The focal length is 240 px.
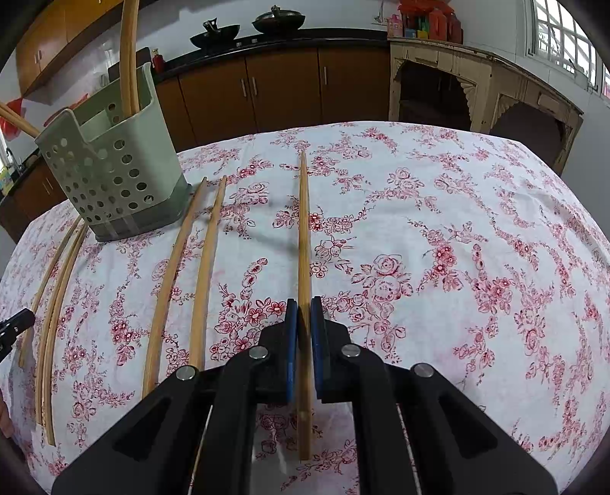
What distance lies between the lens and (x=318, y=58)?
3.146 feet

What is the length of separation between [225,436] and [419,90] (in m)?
1.590

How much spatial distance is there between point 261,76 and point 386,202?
1230mm

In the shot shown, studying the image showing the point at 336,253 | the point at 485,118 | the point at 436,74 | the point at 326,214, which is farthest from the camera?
the point at 436,74

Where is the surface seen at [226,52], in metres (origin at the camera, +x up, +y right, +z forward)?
(1.066, -0.428, 0.904)

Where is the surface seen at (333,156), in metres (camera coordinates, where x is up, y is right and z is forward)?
(0.100, 0.031, 0.247)

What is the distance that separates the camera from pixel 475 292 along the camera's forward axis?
0.128 meters

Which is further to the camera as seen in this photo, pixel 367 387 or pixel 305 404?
pixel 305 404

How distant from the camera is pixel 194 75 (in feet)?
3.014

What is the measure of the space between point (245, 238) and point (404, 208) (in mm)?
131

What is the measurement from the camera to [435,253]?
0.152 metres

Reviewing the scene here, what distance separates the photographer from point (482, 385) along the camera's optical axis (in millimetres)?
88

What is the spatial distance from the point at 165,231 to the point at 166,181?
0.149 ft

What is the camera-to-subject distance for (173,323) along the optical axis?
5.15 inches

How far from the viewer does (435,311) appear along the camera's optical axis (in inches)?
4.87

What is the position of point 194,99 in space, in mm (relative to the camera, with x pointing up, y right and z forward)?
(830, -616, 1025)

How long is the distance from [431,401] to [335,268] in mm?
106

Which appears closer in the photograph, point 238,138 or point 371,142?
point 371,142

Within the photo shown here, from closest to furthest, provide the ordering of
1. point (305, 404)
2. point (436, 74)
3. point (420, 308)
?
1. point (305, 404)
2. point (420, 308)
3. point (436, 74)

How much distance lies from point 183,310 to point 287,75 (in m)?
1.305

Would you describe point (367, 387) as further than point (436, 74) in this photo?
No

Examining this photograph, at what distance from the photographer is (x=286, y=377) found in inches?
2.78

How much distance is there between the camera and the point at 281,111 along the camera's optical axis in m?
1.182
